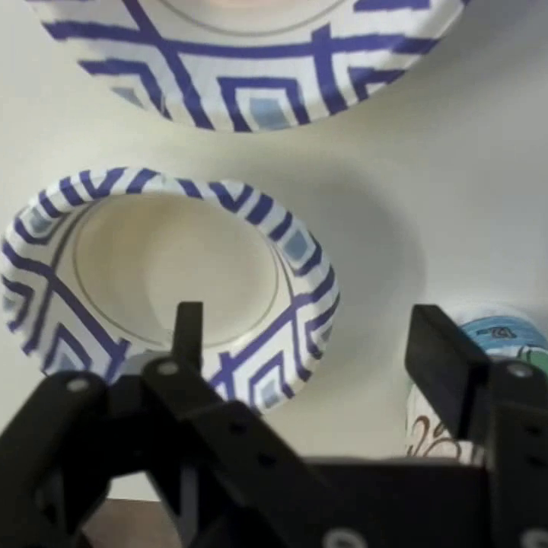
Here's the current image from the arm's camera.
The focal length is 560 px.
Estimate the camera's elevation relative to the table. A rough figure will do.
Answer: ~22 centimeters
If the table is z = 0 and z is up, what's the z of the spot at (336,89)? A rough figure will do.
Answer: ~5 centimeters
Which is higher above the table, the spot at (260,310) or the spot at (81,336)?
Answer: The spot at (81,336)
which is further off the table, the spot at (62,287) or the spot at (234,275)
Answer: The spot at (62,287)
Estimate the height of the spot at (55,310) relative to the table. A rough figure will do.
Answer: ~4 centimeters
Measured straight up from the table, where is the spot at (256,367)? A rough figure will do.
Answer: ~2 centimeters
